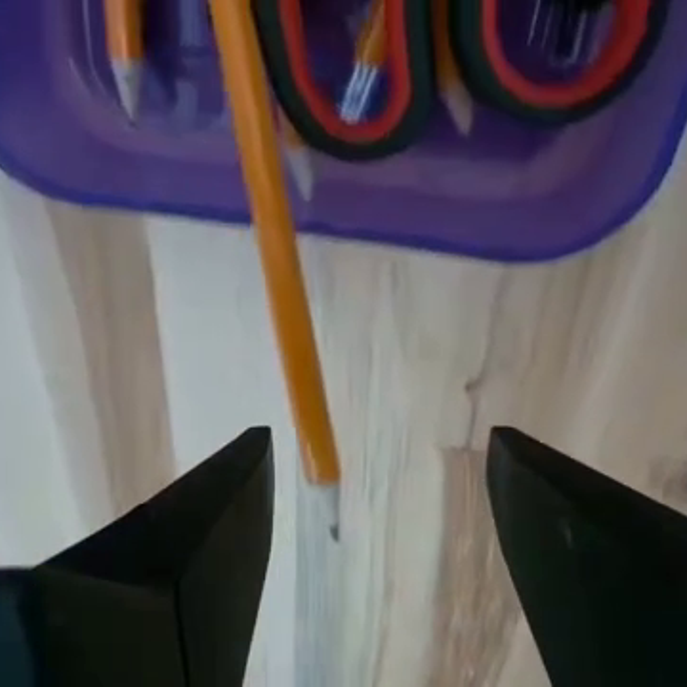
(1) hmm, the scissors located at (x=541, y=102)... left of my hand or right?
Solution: Right.
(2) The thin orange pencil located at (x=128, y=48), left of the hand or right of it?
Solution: Left.
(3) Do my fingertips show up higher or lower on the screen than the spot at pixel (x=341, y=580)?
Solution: Higher.
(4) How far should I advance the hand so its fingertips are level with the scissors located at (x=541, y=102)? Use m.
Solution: ~0.030m.
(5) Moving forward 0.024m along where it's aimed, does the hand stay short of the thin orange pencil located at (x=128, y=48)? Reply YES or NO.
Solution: YES.
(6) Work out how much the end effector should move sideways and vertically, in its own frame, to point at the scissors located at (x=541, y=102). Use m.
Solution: 0.030m to the right / 0.060m up.
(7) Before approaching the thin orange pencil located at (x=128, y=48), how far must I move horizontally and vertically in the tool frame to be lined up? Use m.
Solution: 0.056m to the left / 0.072m up.
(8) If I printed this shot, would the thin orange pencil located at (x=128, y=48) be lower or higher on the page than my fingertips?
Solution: Higher.
